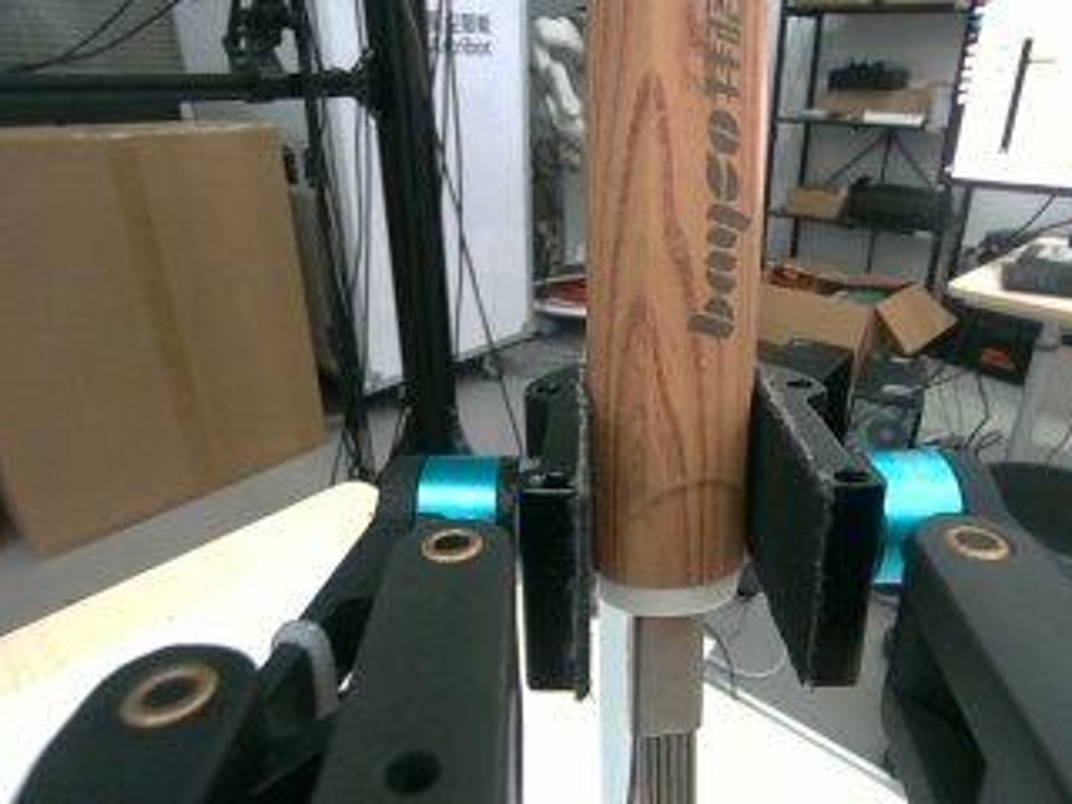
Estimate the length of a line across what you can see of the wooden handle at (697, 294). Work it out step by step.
True size ≈ 2.1 cm
Opposite edges: (591, 294), (755, 294)
Size in pixels = 755 - 591 = 164 px
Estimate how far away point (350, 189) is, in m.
1.539
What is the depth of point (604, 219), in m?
0.092
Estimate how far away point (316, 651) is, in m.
0.064
